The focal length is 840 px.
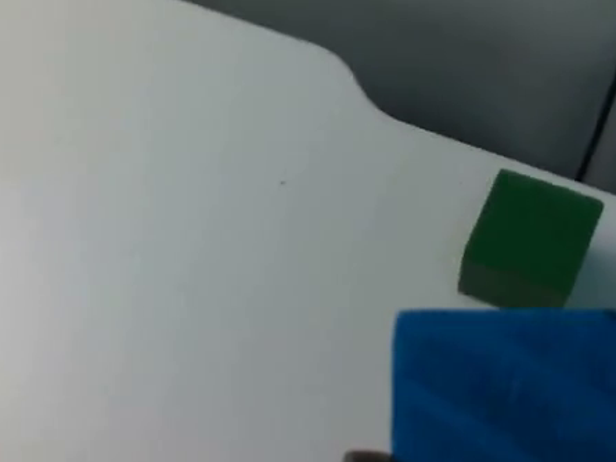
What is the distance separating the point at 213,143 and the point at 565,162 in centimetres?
23.5

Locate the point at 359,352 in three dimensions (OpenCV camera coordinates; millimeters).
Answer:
(26, 62, 428)

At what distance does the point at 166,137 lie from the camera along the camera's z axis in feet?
1.634

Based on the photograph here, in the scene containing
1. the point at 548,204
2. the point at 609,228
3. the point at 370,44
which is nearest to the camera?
the point at 548,204

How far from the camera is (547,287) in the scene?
386mm

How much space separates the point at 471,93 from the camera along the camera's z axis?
55.7cm

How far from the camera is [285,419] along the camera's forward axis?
0.416 m

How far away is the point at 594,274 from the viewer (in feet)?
1.431

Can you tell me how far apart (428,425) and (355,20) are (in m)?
0.461

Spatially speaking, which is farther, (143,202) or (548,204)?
(143,202)

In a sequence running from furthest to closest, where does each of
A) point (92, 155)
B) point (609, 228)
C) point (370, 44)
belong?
point (370, 44)
point (92, 155)
point (609, 228)

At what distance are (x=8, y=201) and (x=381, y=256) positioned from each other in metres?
0.219

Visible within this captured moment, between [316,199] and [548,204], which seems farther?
[316,199]

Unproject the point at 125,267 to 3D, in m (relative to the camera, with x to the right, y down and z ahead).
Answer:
(-0.101, 0.020, 0.462)

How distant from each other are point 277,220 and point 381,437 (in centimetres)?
13.3

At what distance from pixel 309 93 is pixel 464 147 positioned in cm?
9.6

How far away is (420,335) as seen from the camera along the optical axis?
129mm

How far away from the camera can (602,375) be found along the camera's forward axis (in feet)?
0.383

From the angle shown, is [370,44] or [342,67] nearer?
[342,67]

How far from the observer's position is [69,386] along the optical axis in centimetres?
43.4

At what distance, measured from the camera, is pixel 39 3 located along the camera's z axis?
0.554 metres

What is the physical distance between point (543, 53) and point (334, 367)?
21.8 centimetres

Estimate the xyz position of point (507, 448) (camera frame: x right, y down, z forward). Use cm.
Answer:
(2.8, 3.1, 11.9)
